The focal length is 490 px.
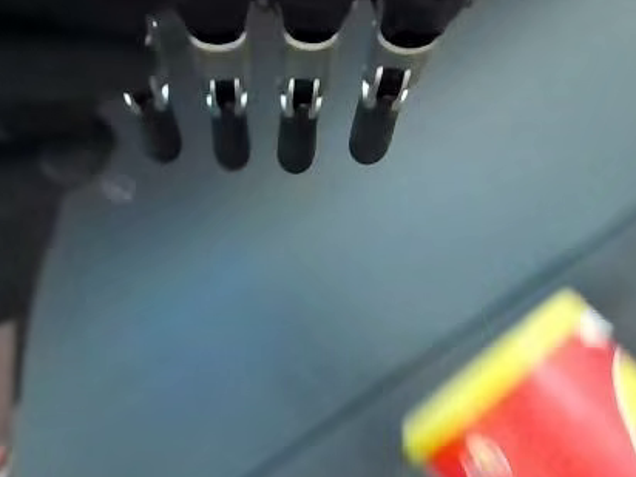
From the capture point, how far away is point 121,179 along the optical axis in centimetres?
38.3

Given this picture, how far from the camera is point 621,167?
397 millimetres

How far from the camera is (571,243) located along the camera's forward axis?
37.3 centimetres

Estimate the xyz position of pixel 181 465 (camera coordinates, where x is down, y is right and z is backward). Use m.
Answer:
(0.150, -0.090, -0.311)

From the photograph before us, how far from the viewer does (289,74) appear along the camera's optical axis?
143 mm

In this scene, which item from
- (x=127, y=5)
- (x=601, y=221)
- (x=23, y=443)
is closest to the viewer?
(x=127, y=5)

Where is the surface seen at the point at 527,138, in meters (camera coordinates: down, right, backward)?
(-0.078, 0.162, -0.406)

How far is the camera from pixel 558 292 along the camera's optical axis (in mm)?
359

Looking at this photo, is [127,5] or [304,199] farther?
[304,199]

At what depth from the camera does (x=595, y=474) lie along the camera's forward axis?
22.4 centimetres

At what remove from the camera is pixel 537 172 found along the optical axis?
0.395m

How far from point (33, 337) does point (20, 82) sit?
0.340 metres

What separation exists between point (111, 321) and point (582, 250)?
0.342 m

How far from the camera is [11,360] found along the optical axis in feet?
0.294

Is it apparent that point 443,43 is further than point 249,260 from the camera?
Yes

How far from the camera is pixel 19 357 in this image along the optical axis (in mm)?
92

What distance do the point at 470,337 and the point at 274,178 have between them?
0.185 meters

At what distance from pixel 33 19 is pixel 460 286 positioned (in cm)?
33.6

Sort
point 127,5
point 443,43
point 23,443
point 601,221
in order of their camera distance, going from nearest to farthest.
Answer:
point 127,5, point 23,443, point 601,221, point 443,43

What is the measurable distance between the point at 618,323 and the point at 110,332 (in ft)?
1.149

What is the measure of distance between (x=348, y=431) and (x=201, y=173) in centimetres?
22.3

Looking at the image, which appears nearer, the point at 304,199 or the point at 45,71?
the point at 45,71

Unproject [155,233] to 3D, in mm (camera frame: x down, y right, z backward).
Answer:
(-4, -127, -369)
